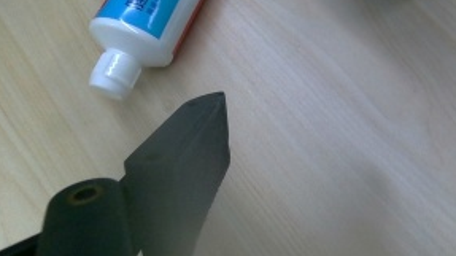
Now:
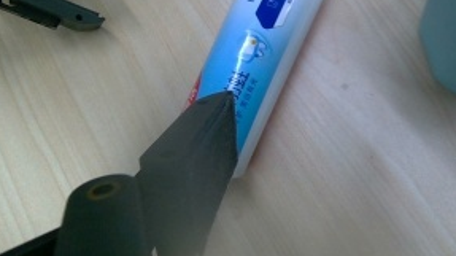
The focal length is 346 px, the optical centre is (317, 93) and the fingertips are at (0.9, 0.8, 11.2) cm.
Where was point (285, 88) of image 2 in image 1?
out of view
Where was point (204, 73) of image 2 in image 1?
out of view
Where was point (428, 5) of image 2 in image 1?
out of view
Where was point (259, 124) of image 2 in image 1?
[184, 11]
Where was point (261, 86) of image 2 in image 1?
out of view
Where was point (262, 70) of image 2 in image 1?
out of view
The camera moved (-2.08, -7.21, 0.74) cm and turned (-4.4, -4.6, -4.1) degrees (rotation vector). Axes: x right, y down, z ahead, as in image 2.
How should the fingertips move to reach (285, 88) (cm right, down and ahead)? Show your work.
In image 1: out of view, so can't triangulate
Depth ≈ 18.7 cm
Right of the camera = (x - centre x) × depth / focal length = (285 - 317) × 18.7 / 346 = -1.7 cm
Down from the camera = (y - centre y) × depth / focal length = (88 - 93) × 18.7 / 346 = -0.3 cm
Offset = (right, down, depth) - fingertips = (-1.7, -0.3, 18.7) - (0.9, 0.8, 11.2) = (-2.6, -1.1, 7.5) cm
Would the fingertips close on that exact spot? no
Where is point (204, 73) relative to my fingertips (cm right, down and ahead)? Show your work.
In image 1: out of view, so can't triangulate
Depth ≈ 15.9 cm
Right of the camera = (x - centre x) × depth / focal length = (204 - 317) × 15.9 / 346 = -5.2 cm
Down from the camera = (y - centre y) × depth / focal length = (73 - 93) × 15.9 / 346 = -0.9 cm
Offset = (right, down, depth) - fingertips = (-5.2, -0.9, 15.9) - (0.9, 0.8, 11.2) = (-6.1, -1.7, 4.7) cm
Would the fingertips close on that exact spot? no
